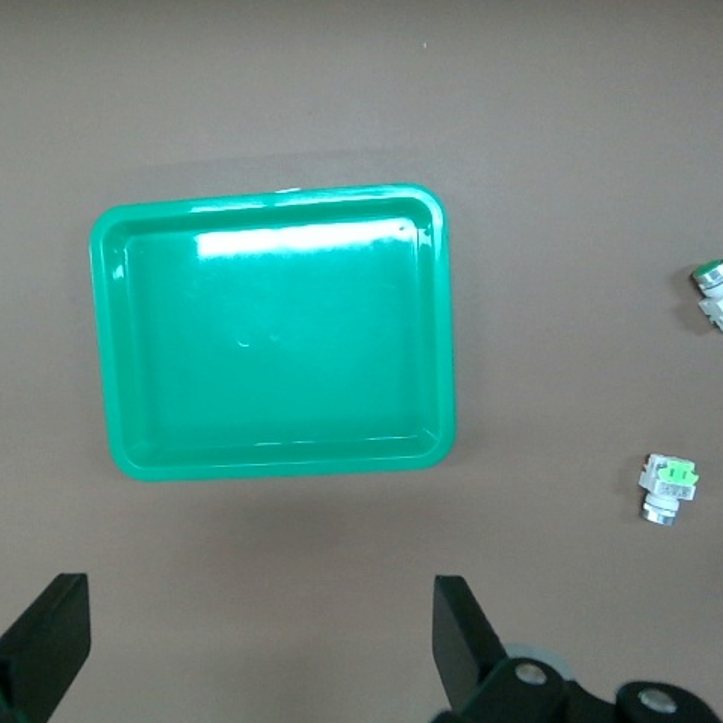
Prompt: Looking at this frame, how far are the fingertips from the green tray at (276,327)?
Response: 421 mm

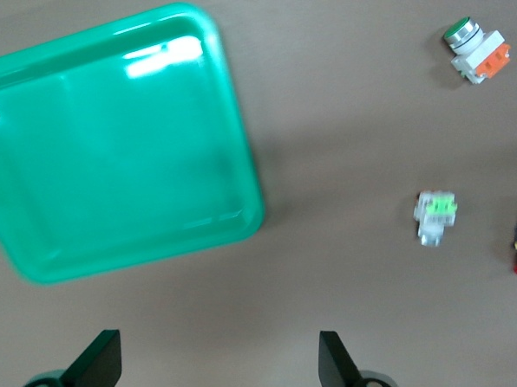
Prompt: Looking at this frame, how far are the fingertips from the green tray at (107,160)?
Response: 318 mm

